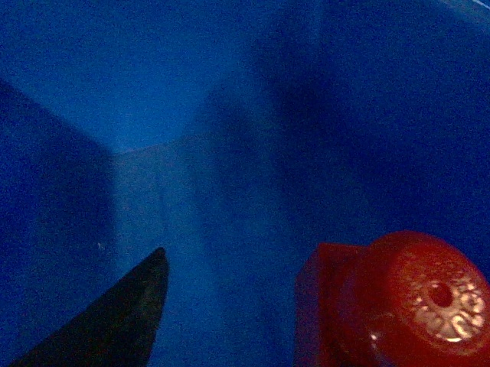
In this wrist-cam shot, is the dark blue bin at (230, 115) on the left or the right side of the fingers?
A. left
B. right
A
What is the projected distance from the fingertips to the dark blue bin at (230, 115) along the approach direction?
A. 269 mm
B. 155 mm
A
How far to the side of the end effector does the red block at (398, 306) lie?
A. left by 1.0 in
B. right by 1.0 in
B
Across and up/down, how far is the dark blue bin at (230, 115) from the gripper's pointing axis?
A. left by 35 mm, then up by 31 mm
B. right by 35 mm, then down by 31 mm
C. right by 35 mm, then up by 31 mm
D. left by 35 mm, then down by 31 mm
D
